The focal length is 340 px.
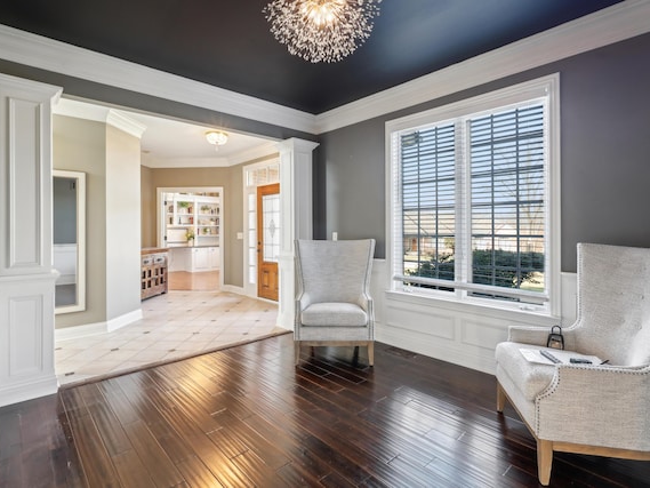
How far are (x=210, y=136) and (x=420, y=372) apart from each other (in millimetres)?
4297

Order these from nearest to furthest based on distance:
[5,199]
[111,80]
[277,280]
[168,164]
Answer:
[5,199]
[111,80]
[277,280]
[168,164]

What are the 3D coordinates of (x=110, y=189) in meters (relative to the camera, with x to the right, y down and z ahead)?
(-2.85, -0.73, 4.45)

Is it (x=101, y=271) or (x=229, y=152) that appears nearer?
(x=101, y=271)

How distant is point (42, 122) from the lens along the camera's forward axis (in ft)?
8.60

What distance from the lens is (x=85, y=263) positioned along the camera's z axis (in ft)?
13.9

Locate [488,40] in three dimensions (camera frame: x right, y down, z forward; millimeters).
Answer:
(1329, -1656, 2772)

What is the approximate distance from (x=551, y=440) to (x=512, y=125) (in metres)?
2.44

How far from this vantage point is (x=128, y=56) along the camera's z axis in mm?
2909

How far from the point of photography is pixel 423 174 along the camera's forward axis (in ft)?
11.8

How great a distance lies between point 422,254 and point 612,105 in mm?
1918

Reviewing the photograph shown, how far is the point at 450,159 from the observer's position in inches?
133

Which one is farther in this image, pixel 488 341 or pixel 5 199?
pixel 488 341

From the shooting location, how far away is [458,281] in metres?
3.32

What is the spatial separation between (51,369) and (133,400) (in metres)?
0.76

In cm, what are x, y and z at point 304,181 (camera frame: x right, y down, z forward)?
(-27, -84, 450)

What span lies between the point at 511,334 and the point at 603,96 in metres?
1.86

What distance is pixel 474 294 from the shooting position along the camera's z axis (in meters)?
3.27

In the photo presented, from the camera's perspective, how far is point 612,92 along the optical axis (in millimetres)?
2457

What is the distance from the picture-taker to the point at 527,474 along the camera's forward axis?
1778 millimetres

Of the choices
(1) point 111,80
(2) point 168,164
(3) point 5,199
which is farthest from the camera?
(2) point 168,164

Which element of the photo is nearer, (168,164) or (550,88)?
(550,88)

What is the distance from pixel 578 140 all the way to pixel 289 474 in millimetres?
3030
